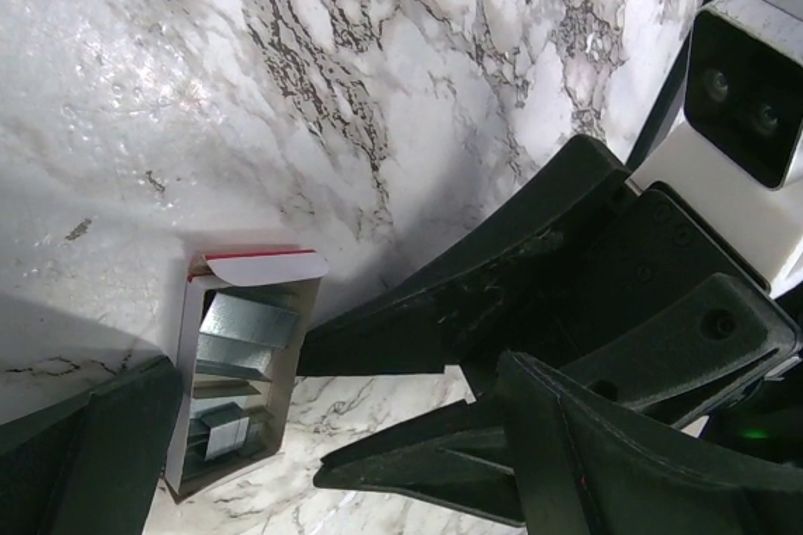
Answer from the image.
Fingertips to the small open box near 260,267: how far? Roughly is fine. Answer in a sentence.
The small open box near 260,267 lies roughly 3 cm from the fingertips.
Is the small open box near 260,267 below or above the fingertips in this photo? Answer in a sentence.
In the photo, the small open box near 260,267 is above the fingertips.
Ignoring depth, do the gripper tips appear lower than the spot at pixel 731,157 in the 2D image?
Yes.
